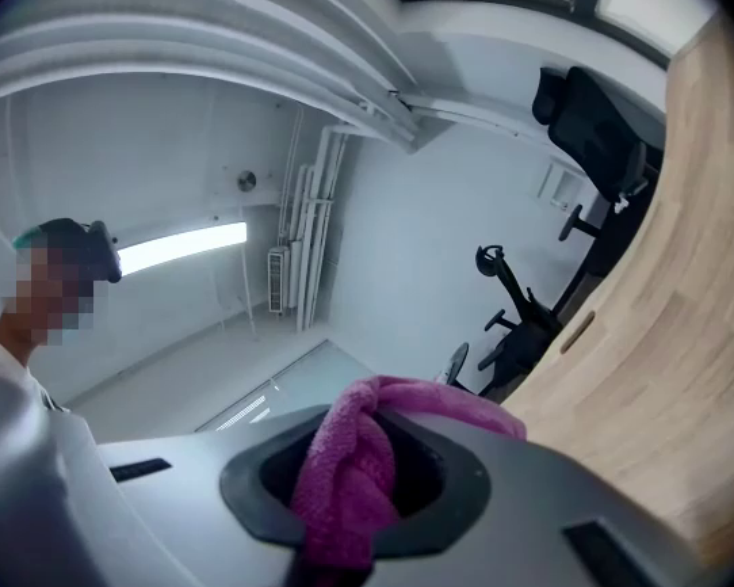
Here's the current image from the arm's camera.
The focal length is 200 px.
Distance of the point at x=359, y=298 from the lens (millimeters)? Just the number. 2703
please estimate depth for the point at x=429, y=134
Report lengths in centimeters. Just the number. 163.8
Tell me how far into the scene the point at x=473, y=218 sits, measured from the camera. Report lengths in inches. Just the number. 66.5
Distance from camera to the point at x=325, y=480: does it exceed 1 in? Yep
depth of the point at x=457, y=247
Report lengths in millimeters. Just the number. 1846
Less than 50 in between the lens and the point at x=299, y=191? Nope
